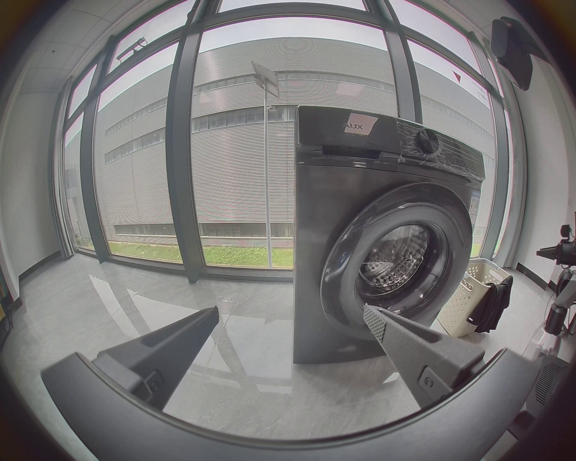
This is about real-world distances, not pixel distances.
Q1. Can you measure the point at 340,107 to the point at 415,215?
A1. Approx. 27.5 centimetres.

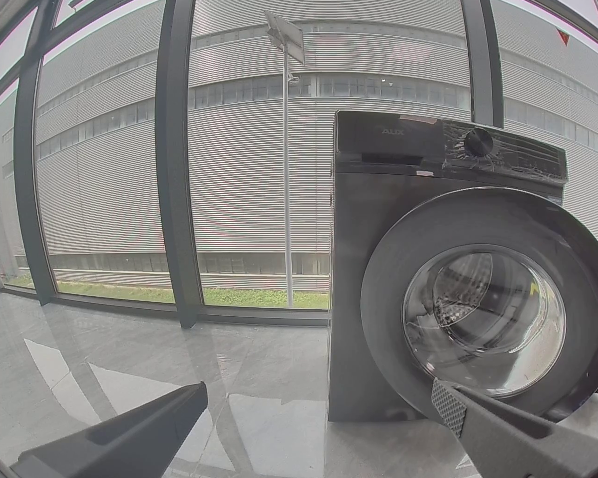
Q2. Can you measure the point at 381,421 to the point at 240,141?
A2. Approx. 125.9 centimetres.

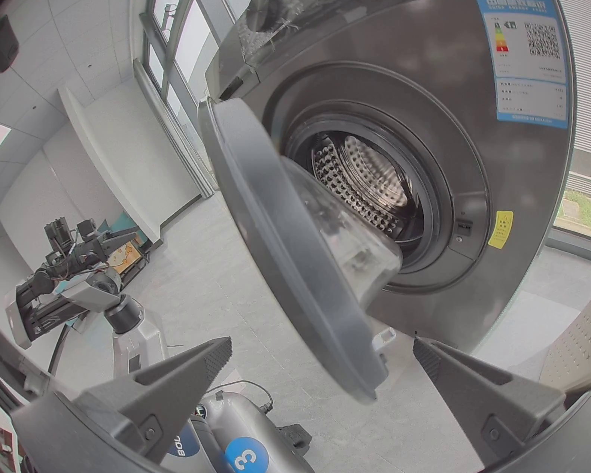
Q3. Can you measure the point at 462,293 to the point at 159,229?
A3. Approx. 366.8 centimetres.

